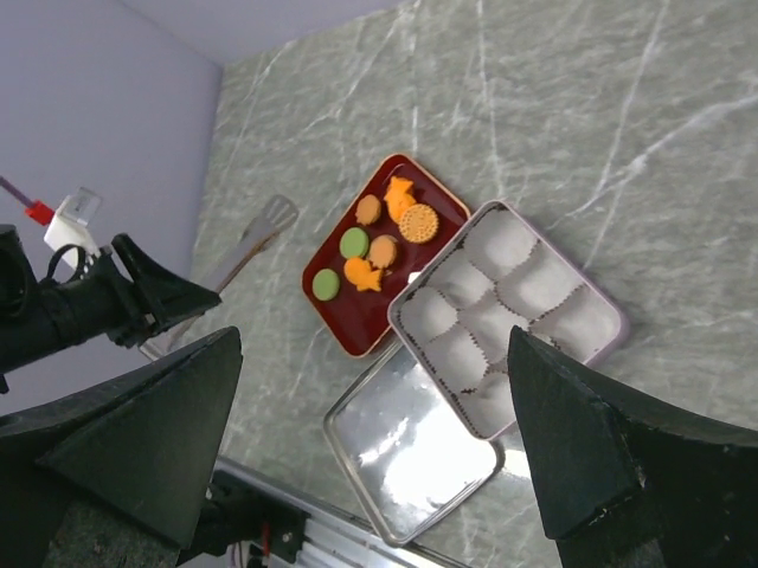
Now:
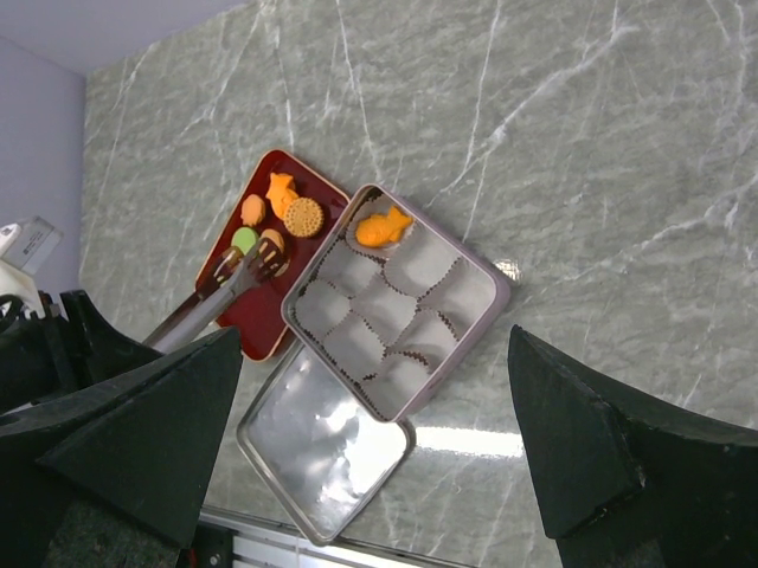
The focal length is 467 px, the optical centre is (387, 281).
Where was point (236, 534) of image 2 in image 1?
[309, 517]
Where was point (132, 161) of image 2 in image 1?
[256, 149]
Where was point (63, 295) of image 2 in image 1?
moved
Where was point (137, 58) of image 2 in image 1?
[274, 54]
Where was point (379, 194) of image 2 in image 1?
[503, 210]
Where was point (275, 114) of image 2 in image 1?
[401, 119]
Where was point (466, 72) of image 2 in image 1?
[609, 96]
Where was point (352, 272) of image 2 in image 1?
[463, 284]
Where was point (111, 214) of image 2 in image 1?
[231, 197]
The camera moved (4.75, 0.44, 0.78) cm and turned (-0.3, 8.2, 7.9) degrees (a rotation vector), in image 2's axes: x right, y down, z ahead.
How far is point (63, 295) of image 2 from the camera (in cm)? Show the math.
Match in image 1: it moved, so can't triangulate
Estimated depth ≈ 35.3 cm
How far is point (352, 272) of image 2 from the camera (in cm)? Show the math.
Match in image 1: (463, 284)
Lens distortion: small
With the camera's turn undone = (463, 284) rotated by (0.3, -8.2, -7.9) degrees = (395, 276)
Disparity in x = 395 − 352 = 43 px
Pixels from centre = 395 − 387 = 8 px
Depth = (focal length × move right − pixels from centre × move ahead) ÷ disparity = (467 × 4.75 − 8 × 0.78) ÷ 43 = (2218.25 − 6.24) ÷ 43 = 2212.01 ÷ 43 = 51.4 cm
